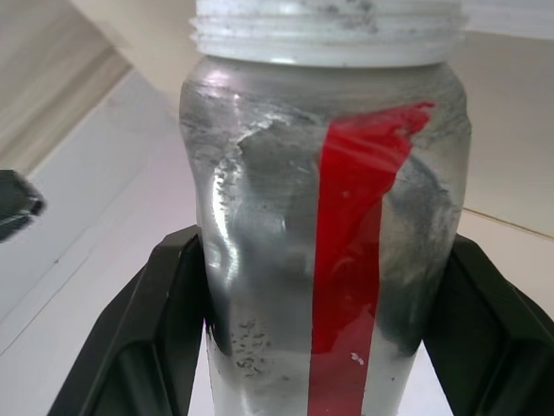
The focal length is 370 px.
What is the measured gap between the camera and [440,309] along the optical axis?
3.06 inches

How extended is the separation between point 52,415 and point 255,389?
1.54 inches

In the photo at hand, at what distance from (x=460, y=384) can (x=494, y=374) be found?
10 millimetres

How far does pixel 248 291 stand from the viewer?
6.8 cm

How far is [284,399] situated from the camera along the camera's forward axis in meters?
0.079

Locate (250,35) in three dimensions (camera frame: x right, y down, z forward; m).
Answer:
(-0.004, -0.027, 0.059)

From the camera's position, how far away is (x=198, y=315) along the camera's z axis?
0.267 ft

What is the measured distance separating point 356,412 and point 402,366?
0.57 inches

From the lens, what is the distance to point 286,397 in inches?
3.11

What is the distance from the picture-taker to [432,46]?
0.059 metres

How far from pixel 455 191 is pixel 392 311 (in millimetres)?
25

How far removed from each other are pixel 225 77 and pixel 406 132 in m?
0.031

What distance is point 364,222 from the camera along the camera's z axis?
0.061m

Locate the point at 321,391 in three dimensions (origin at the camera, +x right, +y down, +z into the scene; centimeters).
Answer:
(0.9, 3.9, 7.7)

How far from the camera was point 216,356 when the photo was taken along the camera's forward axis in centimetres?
8.3

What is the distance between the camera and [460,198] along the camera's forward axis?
2.68 inches

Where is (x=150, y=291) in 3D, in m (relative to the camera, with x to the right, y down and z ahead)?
(-0.023, 0.015, 0.067)
